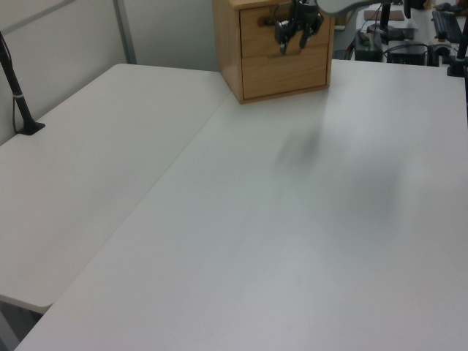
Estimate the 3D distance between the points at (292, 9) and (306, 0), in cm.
5.9
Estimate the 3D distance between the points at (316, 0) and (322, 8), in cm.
2.4
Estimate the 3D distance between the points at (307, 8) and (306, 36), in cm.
13.8
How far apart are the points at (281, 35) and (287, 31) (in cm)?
3.6
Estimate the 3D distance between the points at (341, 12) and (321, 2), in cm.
5.2
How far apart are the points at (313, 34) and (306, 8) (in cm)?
13.7
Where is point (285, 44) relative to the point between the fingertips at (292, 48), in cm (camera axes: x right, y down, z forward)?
-2.4, 0.2, -4.4
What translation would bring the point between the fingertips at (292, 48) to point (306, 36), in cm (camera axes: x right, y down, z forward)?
3.6, -2.6, -2.7
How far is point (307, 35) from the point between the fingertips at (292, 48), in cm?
6.0
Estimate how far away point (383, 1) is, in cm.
93.6
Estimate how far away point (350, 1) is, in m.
0.961
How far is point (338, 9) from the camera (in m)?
0.981
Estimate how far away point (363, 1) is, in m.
0.952
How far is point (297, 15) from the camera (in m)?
1.156
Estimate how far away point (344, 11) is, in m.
0.986
